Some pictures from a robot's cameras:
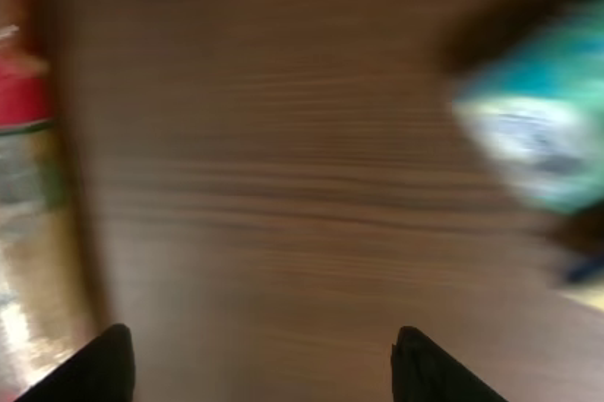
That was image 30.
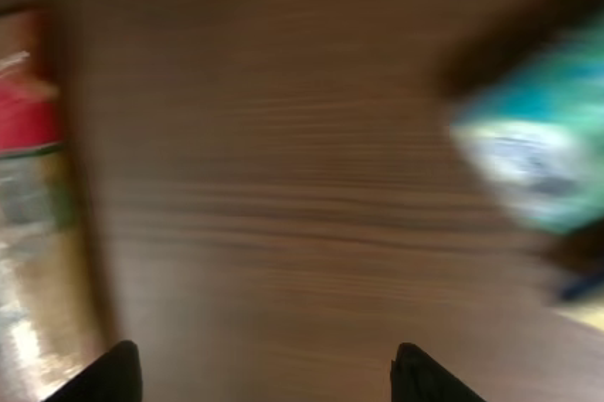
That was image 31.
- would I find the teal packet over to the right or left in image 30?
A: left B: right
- B
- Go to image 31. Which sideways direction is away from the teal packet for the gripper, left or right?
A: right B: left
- B
